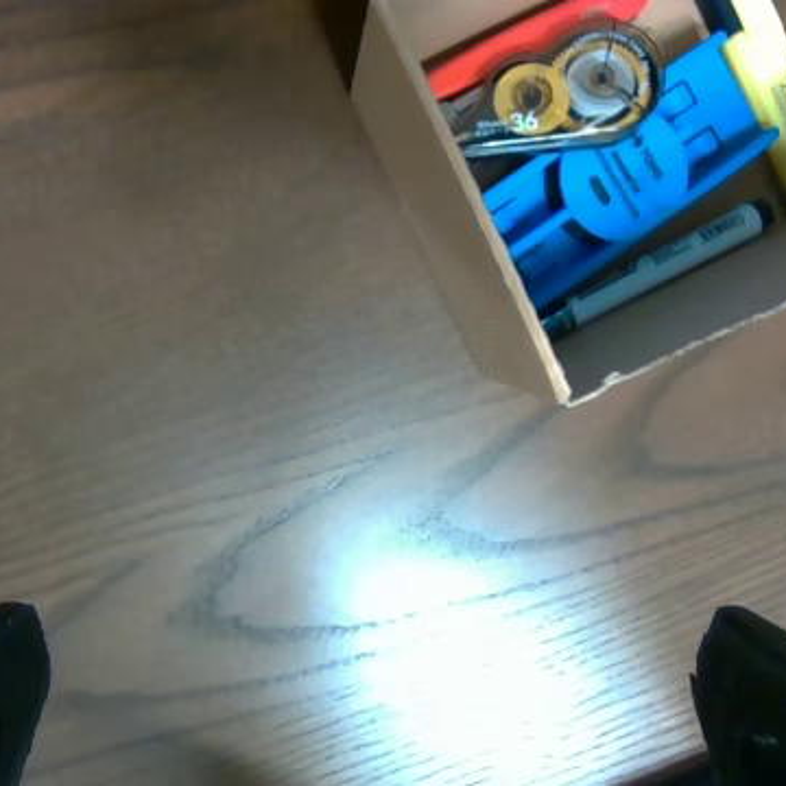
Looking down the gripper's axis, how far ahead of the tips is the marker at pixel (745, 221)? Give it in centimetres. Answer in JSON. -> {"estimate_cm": 23.4}
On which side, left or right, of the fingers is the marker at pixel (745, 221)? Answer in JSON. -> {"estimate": "right"}
